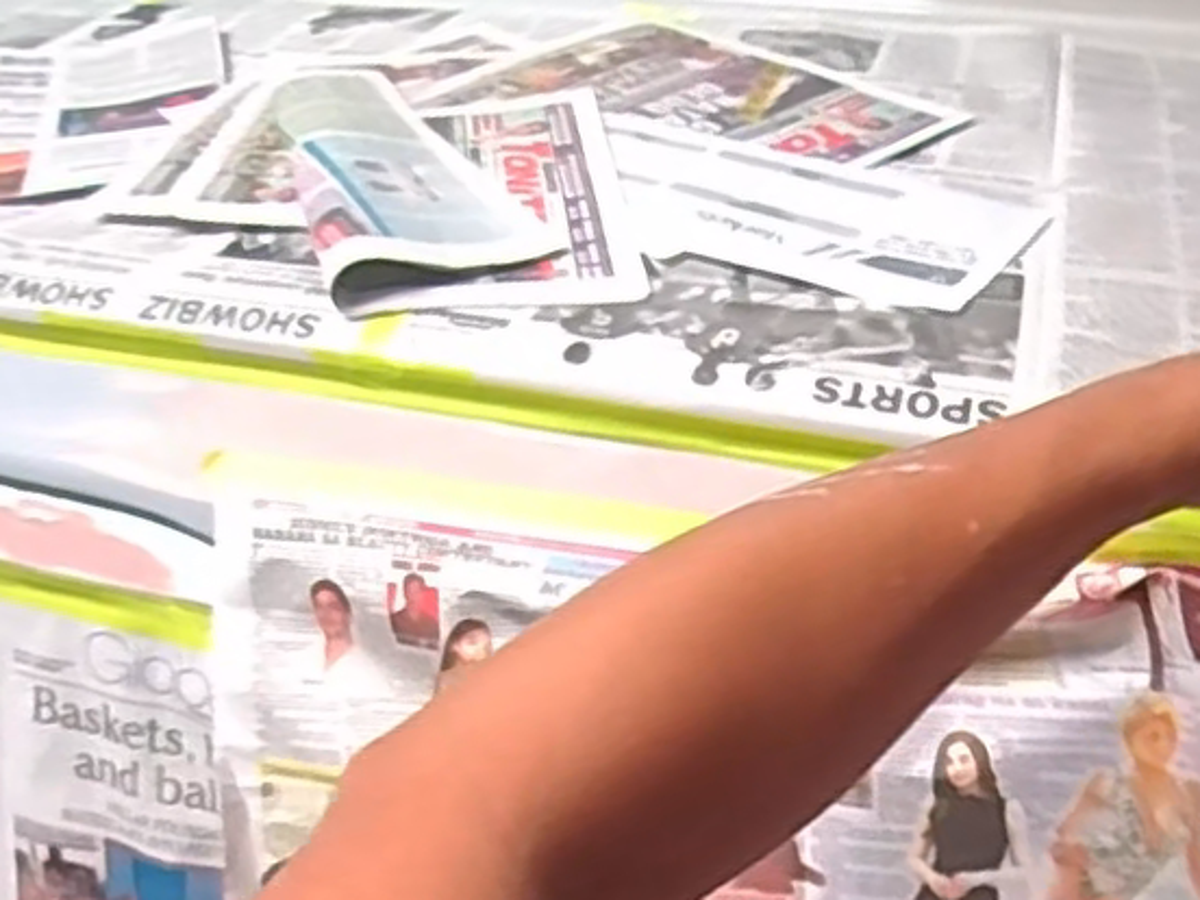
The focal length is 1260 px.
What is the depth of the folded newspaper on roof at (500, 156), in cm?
77.3
